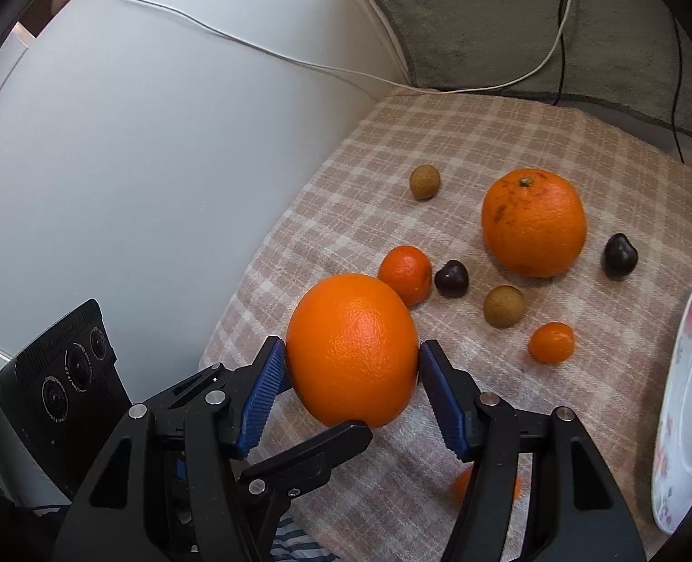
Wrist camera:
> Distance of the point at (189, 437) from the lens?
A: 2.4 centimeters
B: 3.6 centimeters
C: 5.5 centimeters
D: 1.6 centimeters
C
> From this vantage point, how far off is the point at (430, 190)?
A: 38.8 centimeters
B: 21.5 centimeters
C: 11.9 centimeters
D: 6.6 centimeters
B
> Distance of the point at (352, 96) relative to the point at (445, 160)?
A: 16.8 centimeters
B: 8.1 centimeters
A
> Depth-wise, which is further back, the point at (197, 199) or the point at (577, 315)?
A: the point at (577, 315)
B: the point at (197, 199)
B
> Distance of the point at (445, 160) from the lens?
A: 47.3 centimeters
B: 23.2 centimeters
B
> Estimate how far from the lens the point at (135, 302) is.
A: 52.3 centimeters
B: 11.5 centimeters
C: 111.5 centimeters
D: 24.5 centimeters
D
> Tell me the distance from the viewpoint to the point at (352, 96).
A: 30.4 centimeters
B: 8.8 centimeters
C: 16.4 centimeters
A
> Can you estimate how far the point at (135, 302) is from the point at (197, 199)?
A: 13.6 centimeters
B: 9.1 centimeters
A
